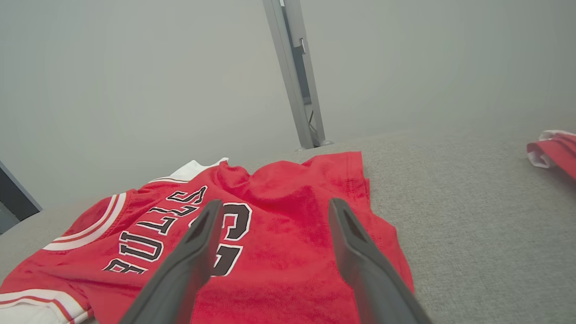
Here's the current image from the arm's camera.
1. What depth would a depth sensor at the camera report for the spot at pixel x=231, y=182, in centimeters?
33.1
2. How far does the spot at pixel x=324, y=32 sit from the spot at pixel x=412, y=43, in centimeters?
19.6
3. Which is further off, the spot at pixel x=412, y=43 or the spot at pixel x=523, y=294?
spot at pixel x=412, y=43
4. Could you check which is nearer to the camera, the spot at pixel x=402, y=214 or the spot at pixel x=444, y=166?
spot at pixel x=402, y=214
5. Tell me the distance from the viewpoint to the spot at pixel x=365, y=71. I need it in centimeters.
64.5
6. The spot at pixel x=324, y=32 — depth, in centimeters?
61.4
